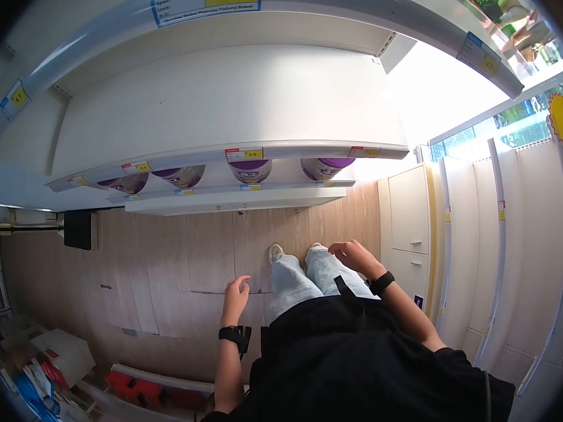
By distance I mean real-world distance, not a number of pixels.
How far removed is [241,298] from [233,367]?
17.5 cm

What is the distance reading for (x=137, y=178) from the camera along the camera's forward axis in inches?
22.70

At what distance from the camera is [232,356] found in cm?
36.2

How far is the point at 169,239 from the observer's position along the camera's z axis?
1243 millimetres

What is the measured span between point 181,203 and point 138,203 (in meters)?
0.198

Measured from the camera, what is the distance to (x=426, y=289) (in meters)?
0.871

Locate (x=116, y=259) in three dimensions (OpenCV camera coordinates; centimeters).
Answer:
(-118.8, 34.0, 118.9)

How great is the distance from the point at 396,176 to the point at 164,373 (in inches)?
88.99

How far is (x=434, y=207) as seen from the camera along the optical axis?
2.882 feet

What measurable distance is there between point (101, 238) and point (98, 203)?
3.039ft

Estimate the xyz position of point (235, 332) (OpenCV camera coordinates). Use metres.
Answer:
(-0.101, 0.266, 0.415)

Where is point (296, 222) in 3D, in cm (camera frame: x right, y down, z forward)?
(9.6, 6.8, 133.9)

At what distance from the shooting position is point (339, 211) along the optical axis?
1.383 meters

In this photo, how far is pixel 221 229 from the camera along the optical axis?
127.6 centimetres

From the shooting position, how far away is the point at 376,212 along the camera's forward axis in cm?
142.5

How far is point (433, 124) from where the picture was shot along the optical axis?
4.959 ft

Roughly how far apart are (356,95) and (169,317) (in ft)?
5.057

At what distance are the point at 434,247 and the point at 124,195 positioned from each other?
1.366 metres
